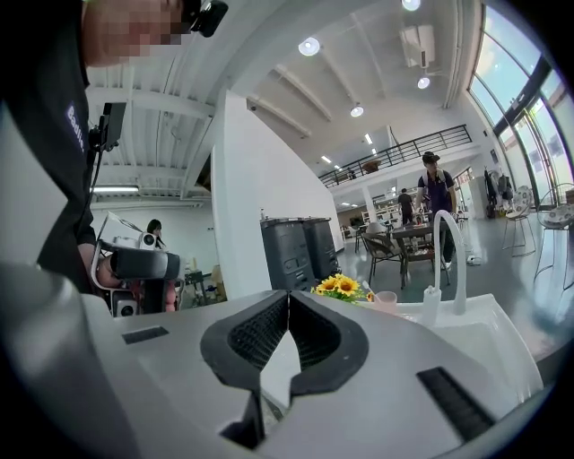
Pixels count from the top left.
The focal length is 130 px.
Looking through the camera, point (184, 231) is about 351.8 centimeters away.
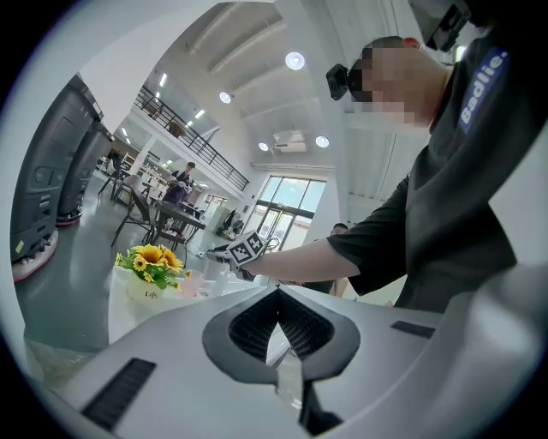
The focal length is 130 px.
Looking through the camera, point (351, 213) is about 364.2 centimeters away.
